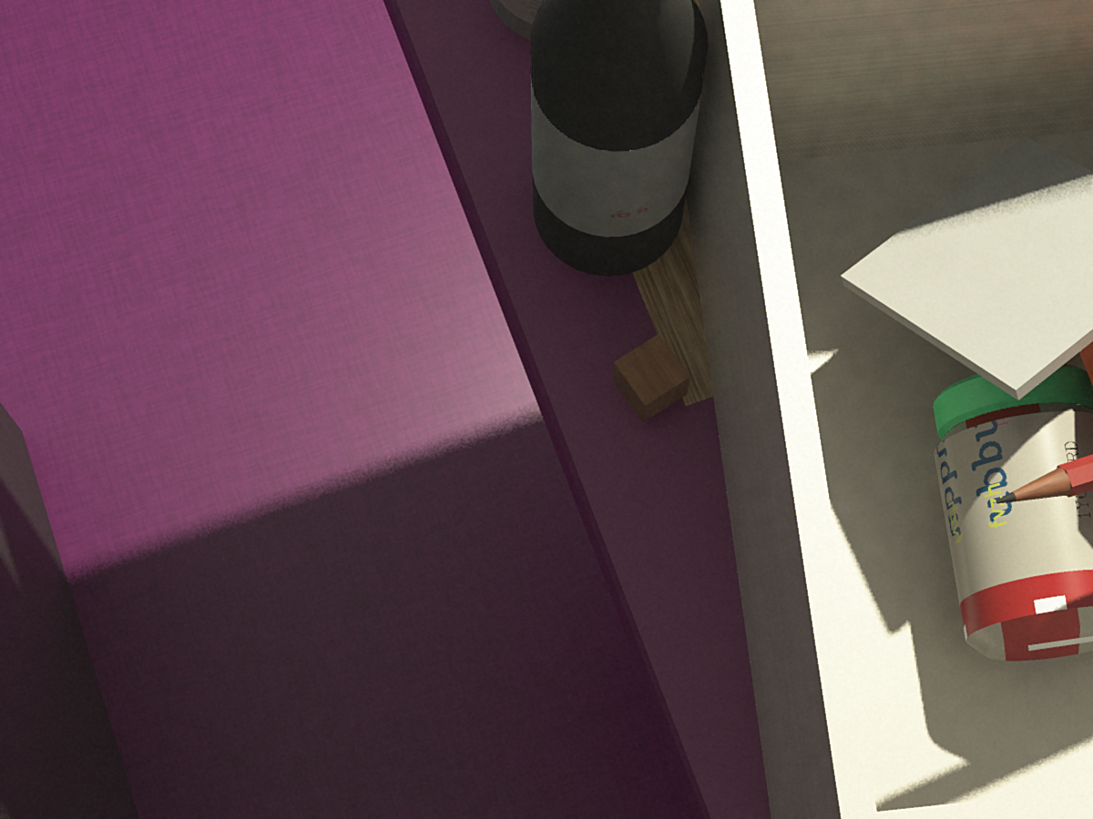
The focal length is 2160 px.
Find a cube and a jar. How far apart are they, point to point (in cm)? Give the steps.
Cube: at (650, 378), depth ~ 81.5 cm
Jar: at (1024, 542), depth ~ 75.0 cm
Difference across the image ~ 13.9 cm
Depth difference = 81.5 - 75.0 = 6.5 cm
Total distance = sqrt(difference across the image**2 + depth difference**2) = sqrt(13.9**2 + 6.5**2) = 15.3 cm
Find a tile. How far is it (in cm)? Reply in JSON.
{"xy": [995, 268], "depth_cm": 76.8}
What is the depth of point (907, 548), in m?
0.813
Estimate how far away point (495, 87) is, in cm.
87.6
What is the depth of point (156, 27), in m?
1.722
